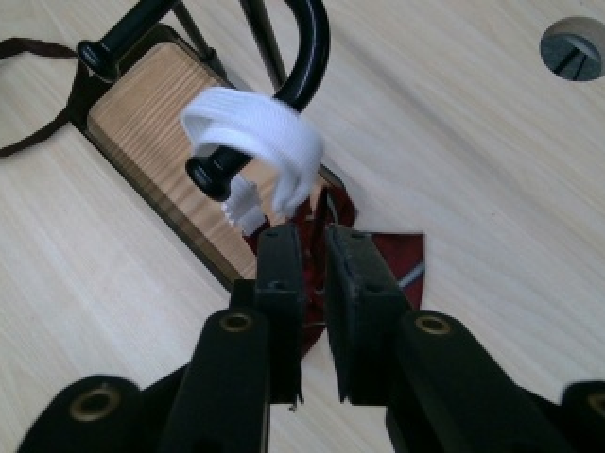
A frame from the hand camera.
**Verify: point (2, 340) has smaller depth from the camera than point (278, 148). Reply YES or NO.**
NO

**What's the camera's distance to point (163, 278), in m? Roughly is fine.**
about 0.29 meters

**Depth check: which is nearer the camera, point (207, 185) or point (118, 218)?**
point (207, 185)

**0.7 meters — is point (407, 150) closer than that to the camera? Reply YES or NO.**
YES

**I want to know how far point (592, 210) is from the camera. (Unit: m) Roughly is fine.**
about 0.28 meters

